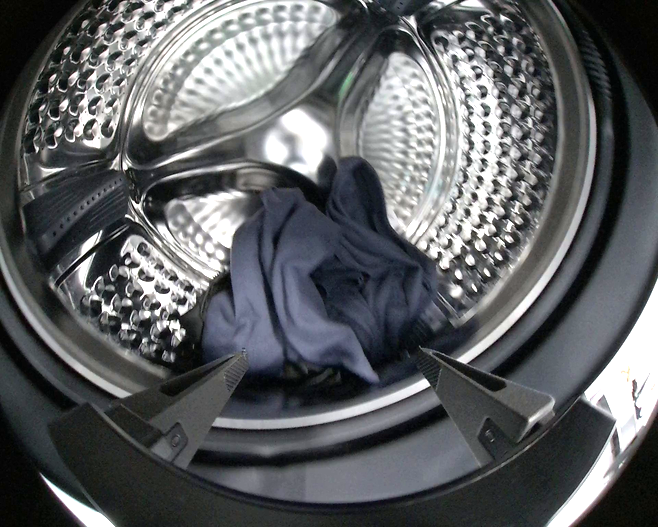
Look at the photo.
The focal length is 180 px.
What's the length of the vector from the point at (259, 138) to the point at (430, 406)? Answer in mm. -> 275 mm
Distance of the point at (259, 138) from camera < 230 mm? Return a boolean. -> true
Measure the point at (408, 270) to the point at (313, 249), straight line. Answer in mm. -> 103 mm
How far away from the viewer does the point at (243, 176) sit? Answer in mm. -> 181 mm
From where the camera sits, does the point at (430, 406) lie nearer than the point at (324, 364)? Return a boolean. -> true
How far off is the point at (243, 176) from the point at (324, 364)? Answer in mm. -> 209 mm
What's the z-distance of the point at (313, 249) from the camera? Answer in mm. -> 132 mm
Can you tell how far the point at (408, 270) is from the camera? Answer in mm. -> 173 mm
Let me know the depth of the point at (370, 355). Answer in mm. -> 139 mm
